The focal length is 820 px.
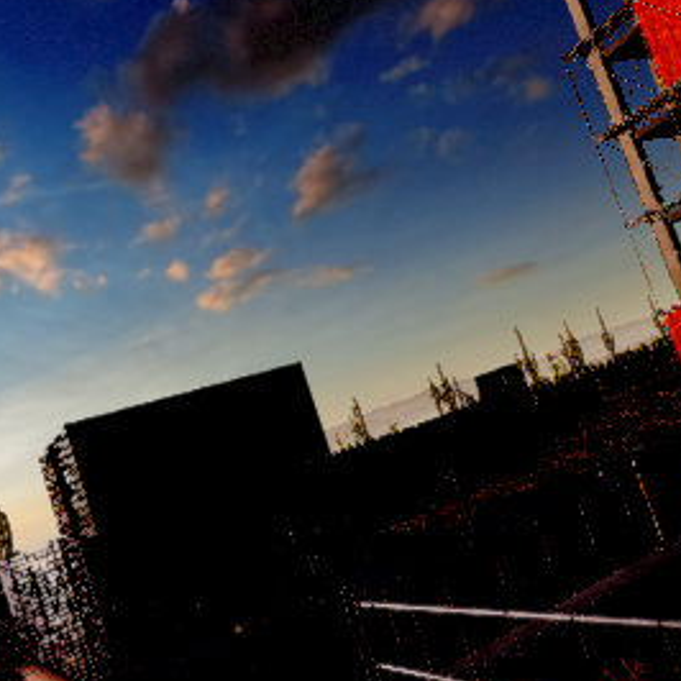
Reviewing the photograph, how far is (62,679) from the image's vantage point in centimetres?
1387

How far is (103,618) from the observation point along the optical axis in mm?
17141

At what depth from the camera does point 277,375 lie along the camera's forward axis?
21.7 metres

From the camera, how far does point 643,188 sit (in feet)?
117

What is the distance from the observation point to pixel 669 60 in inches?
1222

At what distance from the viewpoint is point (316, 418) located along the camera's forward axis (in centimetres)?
2172
